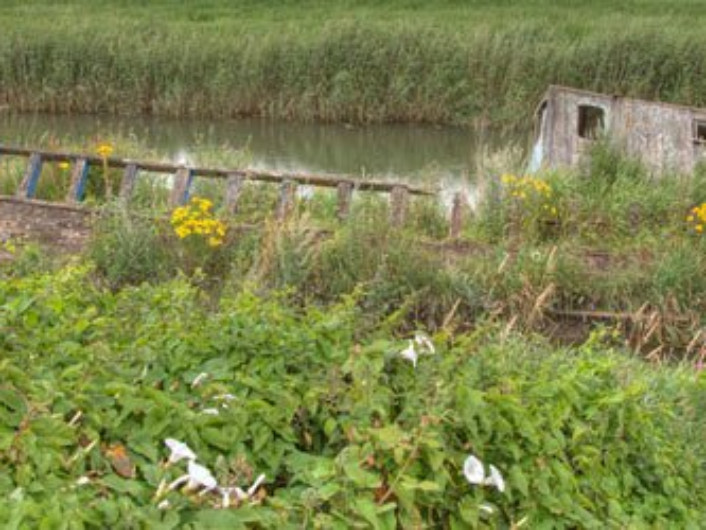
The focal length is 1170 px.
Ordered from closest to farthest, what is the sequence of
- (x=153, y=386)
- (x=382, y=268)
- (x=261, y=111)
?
(x=153, y=386), (x=382, y=268), (x=261, y=111)

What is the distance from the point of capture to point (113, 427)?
335 cm

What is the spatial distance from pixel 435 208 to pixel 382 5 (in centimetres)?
2395

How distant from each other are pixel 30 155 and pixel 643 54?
16013mm

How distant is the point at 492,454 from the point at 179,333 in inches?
45.5

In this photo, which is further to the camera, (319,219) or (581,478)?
(319,219)

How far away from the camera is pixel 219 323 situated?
414 cm

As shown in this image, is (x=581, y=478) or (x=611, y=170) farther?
(x=611, y=170)

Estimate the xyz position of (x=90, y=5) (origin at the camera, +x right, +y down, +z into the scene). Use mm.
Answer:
(-7623, -7539, 34120)

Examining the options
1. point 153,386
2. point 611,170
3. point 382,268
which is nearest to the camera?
point 153,386

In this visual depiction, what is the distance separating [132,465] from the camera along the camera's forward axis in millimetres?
3217

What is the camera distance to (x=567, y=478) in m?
3.71

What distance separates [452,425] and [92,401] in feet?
3.54

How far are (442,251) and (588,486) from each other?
23.1 feet

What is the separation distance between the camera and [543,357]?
21.2ft

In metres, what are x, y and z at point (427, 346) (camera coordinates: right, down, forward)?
(0.25, 0.28, 3.94)

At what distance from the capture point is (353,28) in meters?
25.0

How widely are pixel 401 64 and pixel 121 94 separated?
19.0ft

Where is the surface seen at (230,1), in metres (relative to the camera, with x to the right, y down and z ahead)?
(-3.69, -7.92, 35.16)

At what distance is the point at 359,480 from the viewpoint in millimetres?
3110

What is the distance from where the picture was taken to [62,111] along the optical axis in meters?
23.8

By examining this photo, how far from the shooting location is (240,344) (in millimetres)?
3951

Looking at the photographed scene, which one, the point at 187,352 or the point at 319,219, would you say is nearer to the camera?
the point at 187,352
